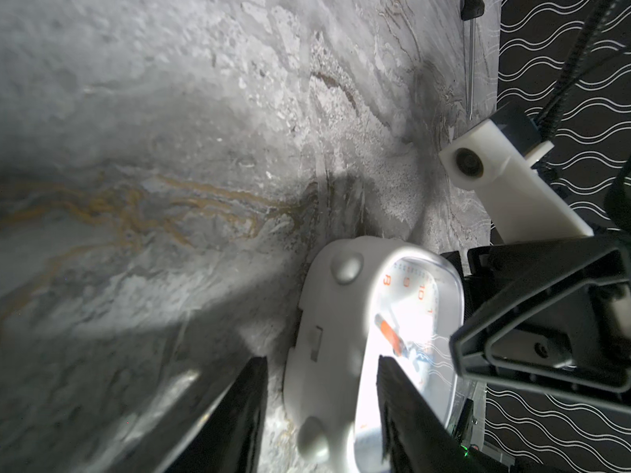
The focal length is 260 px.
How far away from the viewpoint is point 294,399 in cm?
11.2

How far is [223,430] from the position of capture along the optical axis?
66 millimetres

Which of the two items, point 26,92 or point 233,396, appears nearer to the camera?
point 26,92

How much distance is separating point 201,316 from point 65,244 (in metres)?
0.04

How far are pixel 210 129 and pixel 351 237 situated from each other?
0.09 meters

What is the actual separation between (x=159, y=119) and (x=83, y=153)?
0.02 m

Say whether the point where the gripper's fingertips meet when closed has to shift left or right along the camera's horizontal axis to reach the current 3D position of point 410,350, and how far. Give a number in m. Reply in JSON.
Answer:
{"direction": "right", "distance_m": 0.048}

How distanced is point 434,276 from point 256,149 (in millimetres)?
112

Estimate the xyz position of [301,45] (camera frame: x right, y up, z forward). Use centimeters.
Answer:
(-0.5, 7.5, 10.8)

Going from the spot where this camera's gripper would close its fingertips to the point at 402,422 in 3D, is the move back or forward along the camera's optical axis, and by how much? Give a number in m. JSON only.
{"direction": "back", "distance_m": 0.027}

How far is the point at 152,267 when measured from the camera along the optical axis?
0.08m

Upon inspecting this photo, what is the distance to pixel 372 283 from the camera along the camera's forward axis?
95 millimetres

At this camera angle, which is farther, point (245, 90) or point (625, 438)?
point (625, 438)

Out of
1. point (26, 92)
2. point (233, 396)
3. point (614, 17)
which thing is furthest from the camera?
point (614, 17)

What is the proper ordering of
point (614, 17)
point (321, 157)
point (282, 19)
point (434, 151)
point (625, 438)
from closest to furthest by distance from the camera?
point (282, 19) < point (321, 157) < point (434, 151) < point (614, 17) < point (625, 438)

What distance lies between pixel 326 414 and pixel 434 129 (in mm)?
229

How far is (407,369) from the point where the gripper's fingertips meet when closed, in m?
0.07

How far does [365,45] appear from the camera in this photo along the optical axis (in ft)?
0.47

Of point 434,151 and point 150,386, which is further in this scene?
point 434,151

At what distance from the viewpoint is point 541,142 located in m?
0.17

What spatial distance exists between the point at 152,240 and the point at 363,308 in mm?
68

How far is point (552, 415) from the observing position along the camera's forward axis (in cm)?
55.4

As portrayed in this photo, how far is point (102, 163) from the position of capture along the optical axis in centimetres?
6.5

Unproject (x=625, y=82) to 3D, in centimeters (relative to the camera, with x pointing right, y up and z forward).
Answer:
(50.7, 23.6, 40.2)

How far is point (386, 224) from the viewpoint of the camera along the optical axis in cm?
18.0

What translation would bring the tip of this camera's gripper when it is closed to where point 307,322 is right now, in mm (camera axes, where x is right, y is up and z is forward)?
(-7, 12, 17)

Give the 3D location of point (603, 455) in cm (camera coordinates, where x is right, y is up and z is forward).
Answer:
(56.2, -40.0, 51.4)
